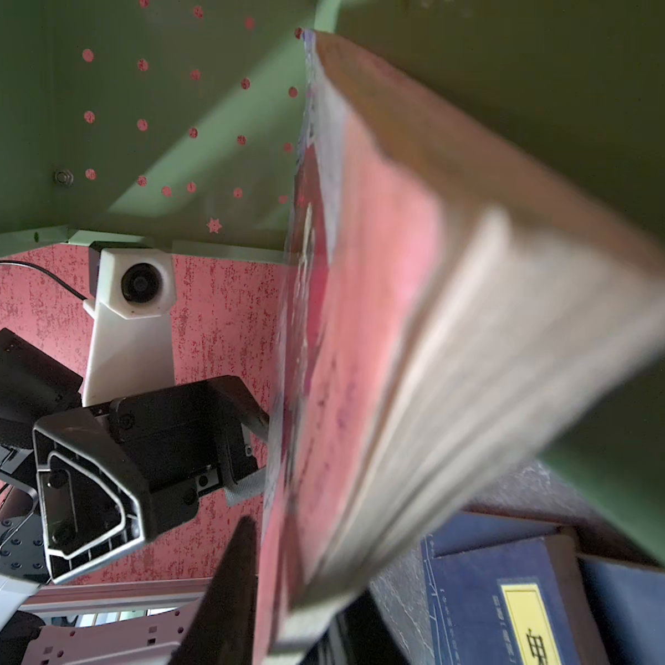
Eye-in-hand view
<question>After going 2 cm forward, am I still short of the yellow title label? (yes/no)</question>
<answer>yes</answer>
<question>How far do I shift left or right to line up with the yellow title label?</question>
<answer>11.3 cm right</answer>
